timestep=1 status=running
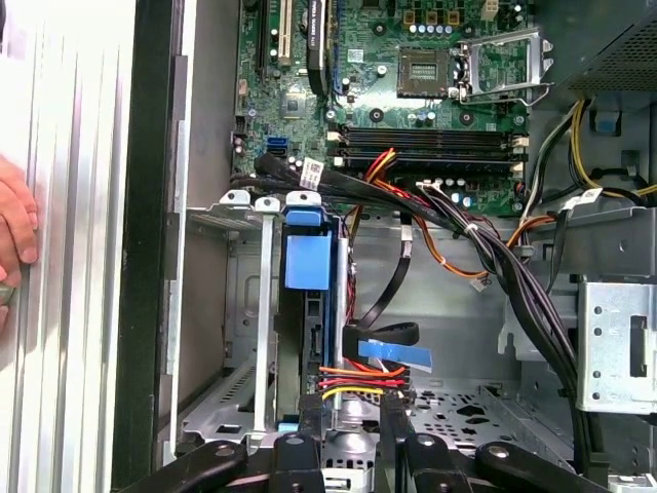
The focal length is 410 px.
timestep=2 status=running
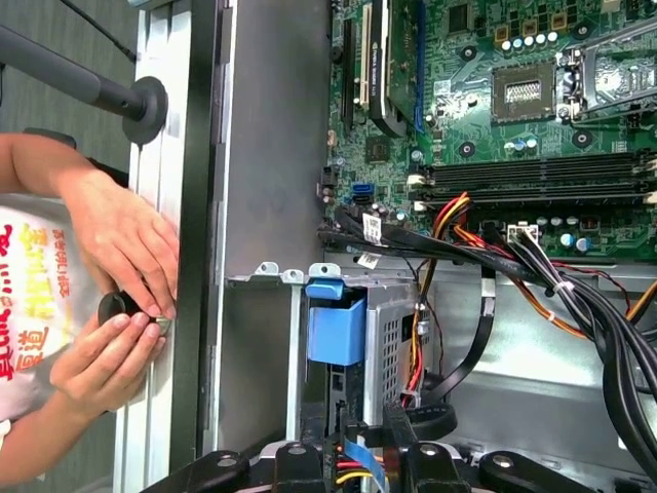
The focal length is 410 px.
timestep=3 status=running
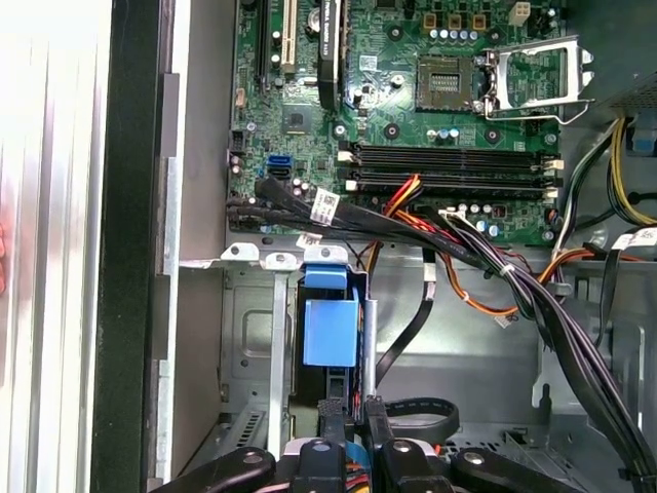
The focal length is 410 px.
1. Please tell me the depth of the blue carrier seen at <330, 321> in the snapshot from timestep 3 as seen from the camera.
16.2 centimeters
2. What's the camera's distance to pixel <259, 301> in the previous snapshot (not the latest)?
28.2 centimeters
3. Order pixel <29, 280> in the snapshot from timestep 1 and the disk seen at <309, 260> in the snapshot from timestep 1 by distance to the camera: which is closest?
The disk seen at <309, 260> in the snapshot from timestep 1
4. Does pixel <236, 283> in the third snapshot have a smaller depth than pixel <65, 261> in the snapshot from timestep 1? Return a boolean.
True
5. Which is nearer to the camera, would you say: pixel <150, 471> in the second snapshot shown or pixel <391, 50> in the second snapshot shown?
Pixel <391, 50> in the second snapshot shown
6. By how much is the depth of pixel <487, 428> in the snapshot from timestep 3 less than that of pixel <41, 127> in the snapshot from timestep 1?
5.7 centimeters
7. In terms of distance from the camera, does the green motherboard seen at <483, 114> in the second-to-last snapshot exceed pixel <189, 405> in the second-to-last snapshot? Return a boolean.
True
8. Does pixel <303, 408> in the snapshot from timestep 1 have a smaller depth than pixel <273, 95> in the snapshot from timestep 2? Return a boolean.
True
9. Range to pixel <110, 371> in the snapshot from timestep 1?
36.3 centimeters
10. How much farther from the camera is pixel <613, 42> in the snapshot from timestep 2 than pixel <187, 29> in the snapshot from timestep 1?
6.5 centimeters
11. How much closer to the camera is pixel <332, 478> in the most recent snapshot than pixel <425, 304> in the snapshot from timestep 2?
17.4 centimeters
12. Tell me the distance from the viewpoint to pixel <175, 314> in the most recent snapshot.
15.5 centimeters
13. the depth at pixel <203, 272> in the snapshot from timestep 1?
29.1 centimeters
